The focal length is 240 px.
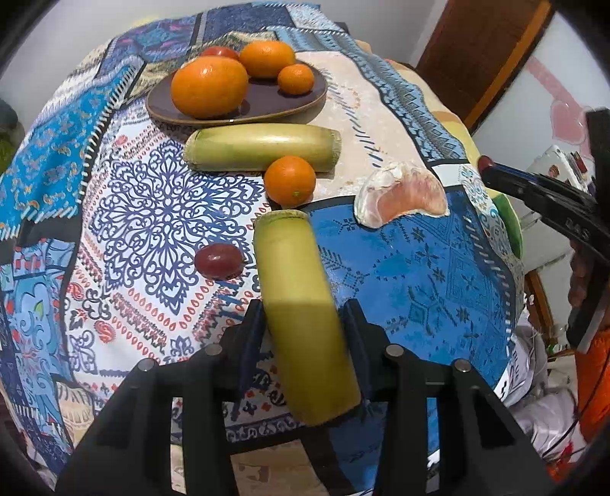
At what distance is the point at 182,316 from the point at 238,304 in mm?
35

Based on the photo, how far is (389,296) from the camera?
0.142m

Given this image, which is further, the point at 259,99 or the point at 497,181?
the point at 259,99

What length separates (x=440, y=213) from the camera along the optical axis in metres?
0.188

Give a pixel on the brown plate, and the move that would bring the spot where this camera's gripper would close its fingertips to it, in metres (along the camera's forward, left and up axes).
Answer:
(309, 101), offset (0.057, -0.003, 0.168)

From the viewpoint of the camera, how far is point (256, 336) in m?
0.087

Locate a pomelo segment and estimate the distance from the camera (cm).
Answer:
[404, 198], 17.3 cm

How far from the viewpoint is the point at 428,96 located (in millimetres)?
286

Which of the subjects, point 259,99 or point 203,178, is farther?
point 259,99

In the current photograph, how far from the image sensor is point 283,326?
0.329 feet

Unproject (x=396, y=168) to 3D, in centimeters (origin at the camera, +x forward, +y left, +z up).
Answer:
(16.6, -7.0, 6.0)

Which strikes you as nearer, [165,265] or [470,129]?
[165,265]

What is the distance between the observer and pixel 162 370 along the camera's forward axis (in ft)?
0.206

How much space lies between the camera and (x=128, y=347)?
0.099 metres

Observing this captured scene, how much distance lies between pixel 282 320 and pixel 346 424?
0.232 ft

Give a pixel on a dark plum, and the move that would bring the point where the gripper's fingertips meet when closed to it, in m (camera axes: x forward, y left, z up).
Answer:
(218, 260), offset (-0.008, 0.048, 0.027)

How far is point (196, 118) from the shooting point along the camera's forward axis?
0.155 meters

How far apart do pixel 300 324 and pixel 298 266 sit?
0.089 ft

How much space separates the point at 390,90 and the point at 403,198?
199mm

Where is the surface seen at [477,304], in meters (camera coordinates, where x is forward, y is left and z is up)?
(0.150, -0.141, -0.048)
